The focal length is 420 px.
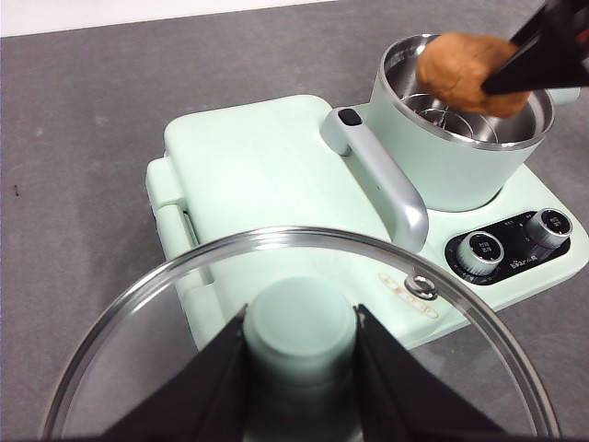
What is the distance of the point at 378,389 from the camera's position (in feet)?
0.267

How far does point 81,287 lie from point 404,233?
0.911ft

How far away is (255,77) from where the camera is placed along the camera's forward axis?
57.4cm

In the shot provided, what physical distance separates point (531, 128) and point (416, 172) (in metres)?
0.117

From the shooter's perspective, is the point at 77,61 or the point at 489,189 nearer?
the point at 489,189

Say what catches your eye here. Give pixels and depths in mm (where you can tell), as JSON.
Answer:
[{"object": "potato", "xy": [460, 69], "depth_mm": 334}, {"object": "clear glass lid", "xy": [303, 341]}]

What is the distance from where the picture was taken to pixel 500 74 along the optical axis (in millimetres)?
312

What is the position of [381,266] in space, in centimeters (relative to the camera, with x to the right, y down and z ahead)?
(3.6, 2.0, 18.9)

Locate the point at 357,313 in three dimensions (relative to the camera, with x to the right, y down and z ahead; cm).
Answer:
(1.5, 2.5, 11.2)

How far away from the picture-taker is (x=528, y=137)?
37.9cm

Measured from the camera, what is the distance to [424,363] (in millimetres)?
173

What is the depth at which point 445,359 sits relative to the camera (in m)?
0.169

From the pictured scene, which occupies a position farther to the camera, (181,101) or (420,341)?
(181,101)

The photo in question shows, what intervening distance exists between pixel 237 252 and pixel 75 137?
377mm

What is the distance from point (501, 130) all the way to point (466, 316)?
311mm

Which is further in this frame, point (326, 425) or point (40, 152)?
point (40, 152)

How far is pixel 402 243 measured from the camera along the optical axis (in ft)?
1.027

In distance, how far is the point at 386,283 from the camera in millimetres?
192
